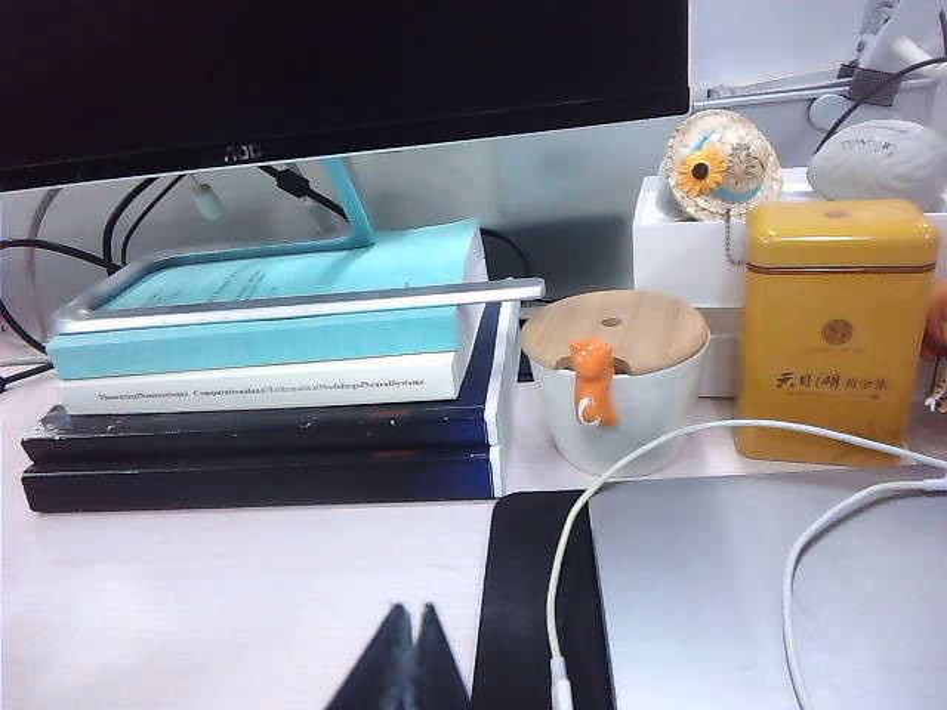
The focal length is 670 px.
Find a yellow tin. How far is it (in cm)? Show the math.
Location: (839, 272)
Opposite edges: (809, 423), (847, 202)
Size in pixels = sqrt((847 - 809)**2 + (423 - 202)**2) = 224 px
Real size ~ 11.9 cm
Distance = focal length * real size / size in pixels = 670 * 11.9 / 224 = 35.6 cm
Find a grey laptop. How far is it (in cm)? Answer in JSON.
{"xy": [691, 550], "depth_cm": 30.5}
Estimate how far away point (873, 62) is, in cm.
50.9
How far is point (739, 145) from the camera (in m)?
0.39
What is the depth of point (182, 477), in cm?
40.0
